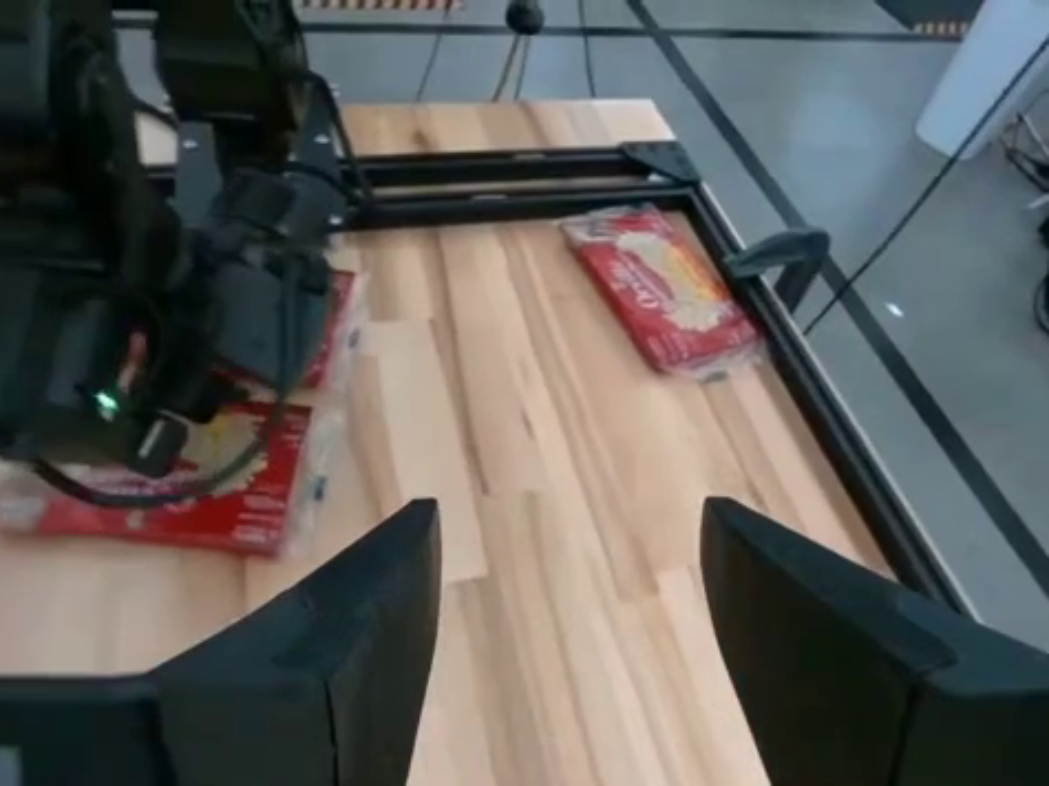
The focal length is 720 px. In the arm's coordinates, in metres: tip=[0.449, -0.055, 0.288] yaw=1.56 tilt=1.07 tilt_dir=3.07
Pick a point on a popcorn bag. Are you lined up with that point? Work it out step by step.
Popcorn bag: at (255, 519)
Where the gripper would land if lowered vertically: below the picture
Error right in the picture ≈ -0.126 m
Error up in the picture ≈ 0.157 m
Picture right, in the arm's axes = (cos(yaw), sin(yaw)) = (cos(1.56), sin(1.56)) = (0.011, 1.000)
Picture up, in the arm's axes = (-sin(yaw), cos(yaw)) = (-1.000, 0.011)
Move = error right × picture right + error up × picture up = -0.126 × (0.011, 1.000) + 0.157 × (-1.000, 0.011) = (-0.158, -0.124) m
Target = tip + move = (0.449, -0.055) + (-0.158, -0.124) = (0.291, -0.179) m
Length of the move = √((-0.158)² + (-0.124)²) = 0.201 m
Lined up (within 0.02 m)? 0.201 ≥ 0.02, so no
